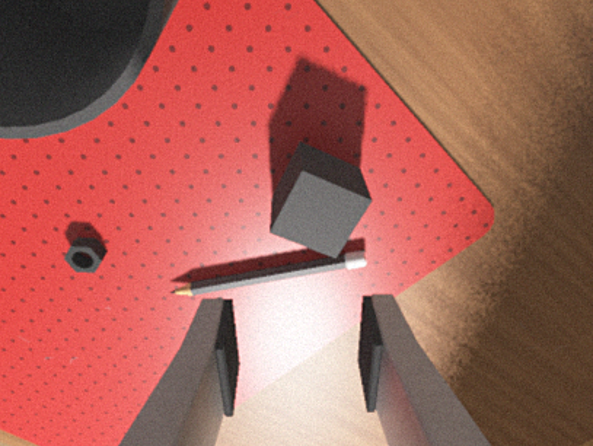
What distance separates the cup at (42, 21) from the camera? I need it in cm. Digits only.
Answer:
13.9
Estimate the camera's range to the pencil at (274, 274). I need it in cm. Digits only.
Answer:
21.5
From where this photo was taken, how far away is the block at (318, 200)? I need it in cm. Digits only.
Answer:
16.5
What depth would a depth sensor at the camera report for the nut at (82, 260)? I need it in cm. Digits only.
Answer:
21.3
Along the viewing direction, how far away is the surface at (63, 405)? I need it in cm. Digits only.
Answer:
28.0
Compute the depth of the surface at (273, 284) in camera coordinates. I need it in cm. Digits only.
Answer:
22.9
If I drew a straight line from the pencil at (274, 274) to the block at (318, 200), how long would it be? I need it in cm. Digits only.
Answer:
6.5
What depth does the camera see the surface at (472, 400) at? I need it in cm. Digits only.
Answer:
29.0
